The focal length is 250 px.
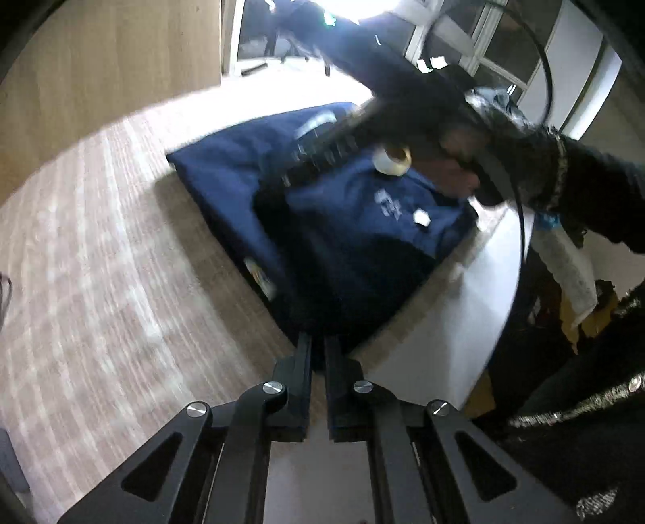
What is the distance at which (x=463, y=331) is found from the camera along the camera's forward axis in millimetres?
212

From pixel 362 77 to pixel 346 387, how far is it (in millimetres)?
168

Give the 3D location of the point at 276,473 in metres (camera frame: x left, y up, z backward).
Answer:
(0.030, -0.134, -0.127)

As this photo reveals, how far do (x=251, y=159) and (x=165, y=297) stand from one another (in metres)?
0.161

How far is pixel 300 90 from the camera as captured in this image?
1.469ft

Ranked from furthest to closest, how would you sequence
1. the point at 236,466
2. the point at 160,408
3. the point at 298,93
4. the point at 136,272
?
1. the point at 298,93
2. the point at 136,272
3. the point at 160,408
4. the point at 236,466

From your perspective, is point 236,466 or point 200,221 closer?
point 236,466

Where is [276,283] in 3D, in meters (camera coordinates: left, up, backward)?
(0.032, -0.006, -0.177)

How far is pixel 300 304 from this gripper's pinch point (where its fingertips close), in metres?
0.048

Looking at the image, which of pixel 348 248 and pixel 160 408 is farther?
pixel 348 248

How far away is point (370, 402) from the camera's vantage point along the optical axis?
72 mm

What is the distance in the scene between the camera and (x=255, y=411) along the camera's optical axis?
68 millimetres

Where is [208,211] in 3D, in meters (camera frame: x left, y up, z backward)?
(0.099, 0.056, -0.200)

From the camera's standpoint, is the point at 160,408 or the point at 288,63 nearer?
the point at 160,408

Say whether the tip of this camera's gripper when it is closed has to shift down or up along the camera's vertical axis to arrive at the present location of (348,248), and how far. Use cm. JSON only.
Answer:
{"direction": "up", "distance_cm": 5.6}

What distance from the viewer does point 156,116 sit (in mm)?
312

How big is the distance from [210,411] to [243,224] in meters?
0.152

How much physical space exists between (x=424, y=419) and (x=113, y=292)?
0.234 metres

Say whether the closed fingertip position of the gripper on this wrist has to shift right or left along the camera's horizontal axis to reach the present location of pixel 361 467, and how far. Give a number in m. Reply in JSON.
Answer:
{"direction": "right", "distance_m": 0.030}

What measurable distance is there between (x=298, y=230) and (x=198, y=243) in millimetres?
91

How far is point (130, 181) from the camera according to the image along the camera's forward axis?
225 mm

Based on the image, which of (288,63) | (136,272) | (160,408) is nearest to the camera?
(160,408)

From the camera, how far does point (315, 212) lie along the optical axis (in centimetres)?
21.7

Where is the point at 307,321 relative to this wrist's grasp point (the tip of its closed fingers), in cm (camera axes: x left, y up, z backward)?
(0.9, 0.2, -4.1)

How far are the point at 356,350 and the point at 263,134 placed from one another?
250 mm

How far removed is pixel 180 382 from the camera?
14.3 centimetres

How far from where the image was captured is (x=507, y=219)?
0.351m
